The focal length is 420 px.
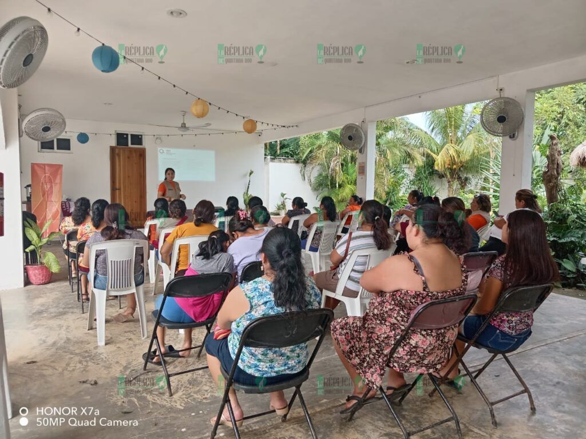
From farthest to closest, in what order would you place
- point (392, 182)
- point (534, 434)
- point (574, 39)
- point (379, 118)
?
point (392, 182) → point (379, 118) → point (574, 39) → point (534, 434)

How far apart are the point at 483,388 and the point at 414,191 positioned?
3.60m

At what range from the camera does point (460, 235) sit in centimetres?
245

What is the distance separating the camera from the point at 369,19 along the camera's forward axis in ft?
13.0

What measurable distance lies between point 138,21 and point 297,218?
282 centimetres

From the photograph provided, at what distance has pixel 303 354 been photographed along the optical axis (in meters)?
1.91

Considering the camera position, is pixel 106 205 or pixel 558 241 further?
pixel 558 241

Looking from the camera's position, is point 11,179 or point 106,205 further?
point 11,179

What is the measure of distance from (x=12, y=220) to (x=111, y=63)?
8.47 ft

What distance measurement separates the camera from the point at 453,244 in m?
2.56

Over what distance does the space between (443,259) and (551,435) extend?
108 cm

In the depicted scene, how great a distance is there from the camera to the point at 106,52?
3.57 meters

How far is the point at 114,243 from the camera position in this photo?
10.4ft

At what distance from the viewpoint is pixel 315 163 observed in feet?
44.5

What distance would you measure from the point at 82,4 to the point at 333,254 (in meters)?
3.08

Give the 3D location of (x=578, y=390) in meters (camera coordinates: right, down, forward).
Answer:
(1.74, 1.04, 2.58)

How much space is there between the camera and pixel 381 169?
1129 cm

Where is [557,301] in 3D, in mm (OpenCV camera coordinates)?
(2865, 891, 4578)

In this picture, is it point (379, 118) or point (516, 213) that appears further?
point (379, 118)

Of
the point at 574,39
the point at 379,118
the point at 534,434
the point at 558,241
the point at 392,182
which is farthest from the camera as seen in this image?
the point at 392,182

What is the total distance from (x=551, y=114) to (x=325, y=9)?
9.29 meters

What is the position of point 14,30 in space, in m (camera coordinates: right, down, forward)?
(-1.57, -1.07, 2.38)

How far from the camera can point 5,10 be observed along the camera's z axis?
3.75 metres
